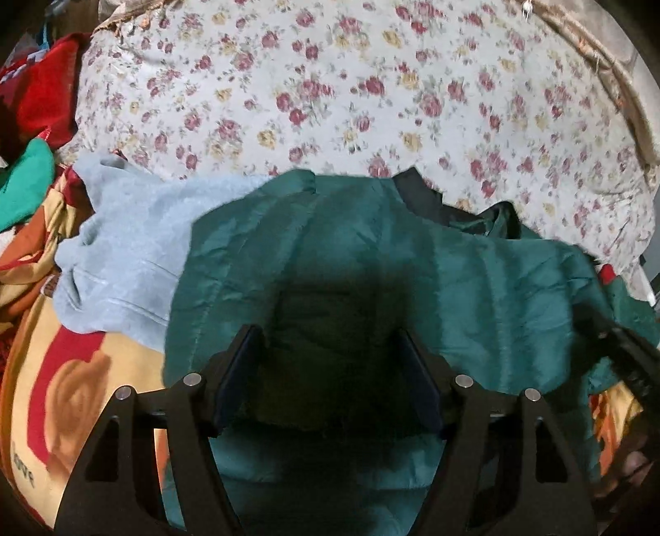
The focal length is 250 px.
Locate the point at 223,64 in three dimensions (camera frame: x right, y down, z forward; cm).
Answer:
(-14.9, -29.6, 25.5)

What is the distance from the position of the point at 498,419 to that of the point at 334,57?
1.193 ft

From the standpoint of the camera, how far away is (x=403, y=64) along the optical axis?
0.232m

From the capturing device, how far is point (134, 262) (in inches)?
7.17

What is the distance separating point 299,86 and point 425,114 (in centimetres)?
16.0

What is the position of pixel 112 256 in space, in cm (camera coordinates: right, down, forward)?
(-24.7, -1.6, 21.7)

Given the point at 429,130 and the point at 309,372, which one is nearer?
the point at 309,372

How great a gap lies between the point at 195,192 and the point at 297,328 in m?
0.220

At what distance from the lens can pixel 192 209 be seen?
0.243 meters

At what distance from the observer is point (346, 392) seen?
0.102 meters

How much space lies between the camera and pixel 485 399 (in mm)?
60

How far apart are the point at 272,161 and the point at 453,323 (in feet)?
0.853

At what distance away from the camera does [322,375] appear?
0.106m

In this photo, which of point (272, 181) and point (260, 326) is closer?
point (260, 326)

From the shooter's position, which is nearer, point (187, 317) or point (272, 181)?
point (187, 317)

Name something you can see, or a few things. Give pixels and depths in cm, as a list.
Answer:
- big teal garment (371, 256): 13.9 cm
- pale blue garment (123, 247): 22.1 cm
- floral bedsheet (330, 82): 25.0 cm

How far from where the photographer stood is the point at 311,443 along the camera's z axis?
91 millimetres

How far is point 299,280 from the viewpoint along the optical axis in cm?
13.1
